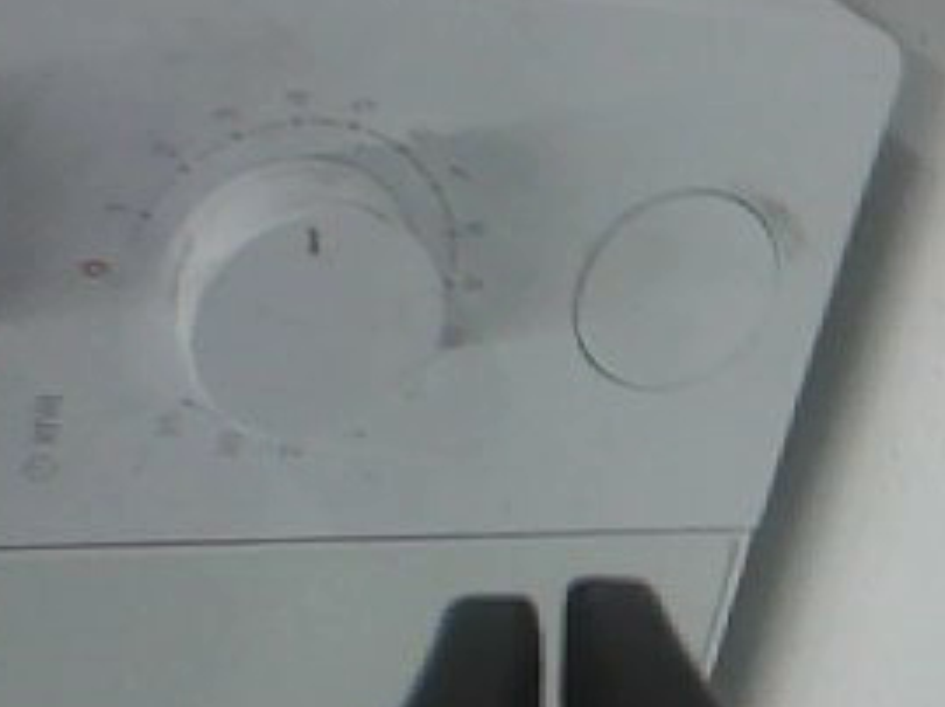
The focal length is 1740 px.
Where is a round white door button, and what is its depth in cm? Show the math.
Position in the image: (684, 285)
Opposite edges: (595, 368), (751, 212)
Size in the image = sqrt((751 - 595)**2 + (368 - 212)**2) = 221 px
Actual size ~ 3.5 cm
Depth = focal length * actual size / size in the image = 1740 * 3.5 / 221 = 27.6 cm
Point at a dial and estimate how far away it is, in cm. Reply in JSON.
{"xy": [309, 285], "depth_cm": 23.6}
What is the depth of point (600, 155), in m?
0.262
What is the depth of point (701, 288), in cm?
27.7
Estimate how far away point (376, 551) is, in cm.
27.8
